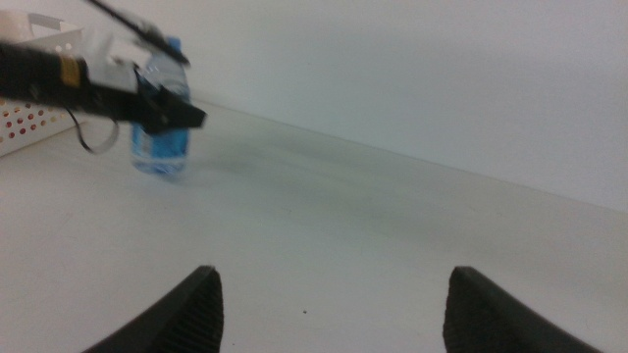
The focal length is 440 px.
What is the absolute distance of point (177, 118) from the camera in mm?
493

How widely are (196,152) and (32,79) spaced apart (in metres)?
0.269

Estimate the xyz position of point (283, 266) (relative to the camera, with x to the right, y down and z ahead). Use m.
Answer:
(-0.025, 0.088, 0.448)

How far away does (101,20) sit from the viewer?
32.11 inches

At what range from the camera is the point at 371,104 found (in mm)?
651

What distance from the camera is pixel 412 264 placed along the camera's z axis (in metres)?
0.462

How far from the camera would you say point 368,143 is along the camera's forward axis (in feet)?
2.254

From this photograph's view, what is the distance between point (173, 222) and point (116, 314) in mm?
135

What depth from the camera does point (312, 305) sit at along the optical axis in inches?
15.99

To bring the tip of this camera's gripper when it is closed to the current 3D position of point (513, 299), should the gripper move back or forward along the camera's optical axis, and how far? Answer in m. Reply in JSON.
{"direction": "back", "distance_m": 0.022}

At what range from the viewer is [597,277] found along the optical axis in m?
0.458

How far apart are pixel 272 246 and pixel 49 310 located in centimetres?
21.0

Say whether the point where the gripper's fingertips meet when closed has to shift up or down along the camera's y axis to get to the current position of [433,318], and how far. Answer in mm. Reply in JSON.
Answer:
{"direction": "down", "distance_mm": 94}

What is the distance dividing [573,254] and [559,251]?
0.047 ft

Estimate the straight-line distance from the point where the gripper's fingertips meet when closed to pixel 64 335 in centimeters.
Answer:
33.3

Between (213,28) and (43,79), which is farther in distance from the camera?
(213,28)

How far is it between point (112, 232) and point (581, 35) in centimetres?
55.6

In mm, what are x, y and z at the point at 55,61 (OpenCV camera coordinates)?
(-231, -108, 409)

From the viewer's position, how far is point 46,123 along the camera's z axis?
64.1 centimetres

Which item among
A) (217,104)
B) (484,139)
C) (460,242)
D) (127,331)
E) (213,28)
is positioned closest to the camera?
(127,331)

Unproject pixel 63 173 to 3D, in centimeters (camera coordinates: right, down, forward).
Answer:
(-31.5, -0.7, 57.6)

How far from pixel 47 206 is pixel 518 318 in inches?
21.38

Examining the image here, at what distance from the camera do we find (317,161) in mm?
642

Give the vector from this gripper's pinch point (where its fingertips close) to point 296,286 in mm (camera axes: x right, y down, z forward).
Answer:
(-17, 71, 306)

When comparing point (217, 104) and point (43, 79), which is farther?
point (217, 104)

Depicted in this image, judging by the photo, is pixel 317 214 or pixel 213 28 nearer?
pixel 317 214

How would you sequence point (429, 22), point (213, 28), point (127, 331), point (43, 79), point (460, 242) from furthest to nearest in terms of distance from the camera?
1. point (213, 28)
2. point (429, 22)
3. point (460, 242)
4. point (43, 79)
5. point (127, 331)
